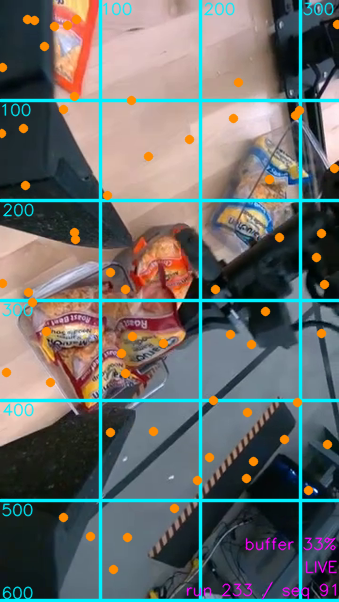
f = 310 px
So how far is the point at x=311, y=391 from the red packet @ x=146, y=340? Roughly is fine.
2.7 metres

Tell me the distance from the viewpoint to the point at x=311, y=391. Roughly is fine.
2.6 metres

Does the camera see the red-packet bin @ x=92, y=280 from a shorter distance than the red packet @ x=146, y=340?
no

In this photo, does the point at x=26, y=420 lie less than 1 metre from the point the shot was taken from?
yes

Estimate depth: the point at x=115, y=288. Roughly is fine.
0.5 metres

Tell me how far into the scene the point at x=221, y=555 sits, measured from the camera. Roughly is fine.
2.5 metres

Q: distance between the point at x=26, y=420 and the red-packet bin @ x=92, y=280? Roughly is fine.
0.3 metres

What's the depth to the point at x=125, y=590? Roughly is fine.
2.1 metres

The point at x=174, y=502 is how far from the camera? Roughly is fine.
2.1 metres

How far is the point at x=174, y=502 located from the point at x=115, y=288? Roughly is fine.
2.2 metres

